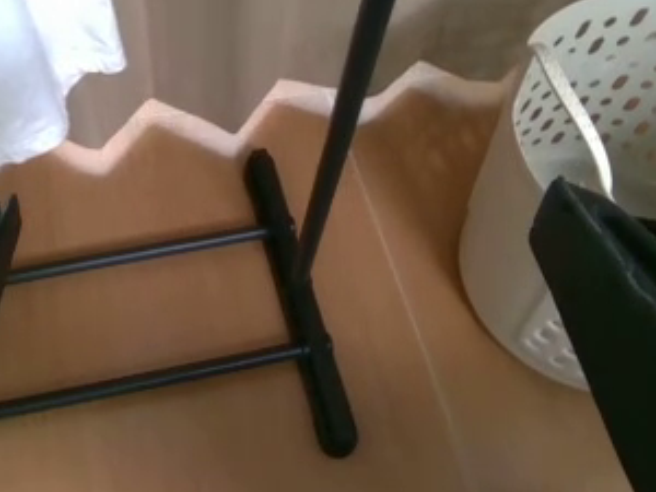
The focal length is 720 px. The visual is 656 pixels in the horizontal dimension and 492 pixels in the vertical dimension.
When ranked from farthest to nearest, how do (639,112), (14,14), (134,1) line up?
1. (639,112)
2. (134,1)
3. (14,14)

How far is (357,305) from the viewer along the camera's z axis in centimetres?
90.7

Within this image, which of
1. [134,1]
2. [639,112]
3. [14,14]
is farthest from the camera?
[639,112]

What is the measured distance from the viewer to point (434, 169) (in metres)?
1.04

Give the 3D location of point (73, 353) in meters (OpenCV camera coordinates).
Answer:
(-0.298, 0.125, 0.808)

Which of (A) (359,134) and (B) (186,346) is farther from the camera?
(A) (359,134)

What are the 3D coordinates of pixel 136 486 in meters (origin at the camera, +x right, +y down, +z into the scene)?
(-0.206, 0.258, 0.751)

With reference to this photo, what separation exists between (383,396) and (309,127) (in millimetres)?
400

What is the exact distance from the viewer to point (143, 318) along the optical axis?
84.5 centimetres

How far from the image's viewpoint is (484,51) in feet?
3.43

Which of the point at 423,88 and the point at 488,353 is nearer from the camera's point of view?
the point at 488,353

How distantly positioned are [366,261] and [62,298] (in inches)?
15.15

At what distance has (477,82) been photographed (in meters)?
1.10

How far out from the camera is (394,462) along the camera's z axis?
814mm

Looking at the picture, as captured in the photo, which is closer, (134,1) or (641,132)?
(134,1)

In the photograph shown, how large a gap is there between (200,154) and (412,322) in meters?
0.36

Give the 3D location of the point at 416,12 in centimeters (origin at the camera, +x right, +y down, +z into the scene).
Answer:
(10.7, -29.4, 92.6)

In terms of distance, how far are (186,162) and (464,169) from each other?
1.273 ft

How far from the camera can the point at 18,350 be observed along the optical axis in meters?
0.80

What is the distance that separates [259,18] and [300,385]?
1.434 feet

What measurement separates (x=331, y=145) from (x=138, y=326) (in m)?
0.36

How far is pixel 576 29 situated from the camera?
2.570ft

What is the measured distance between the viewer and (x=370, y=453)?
0.81 m
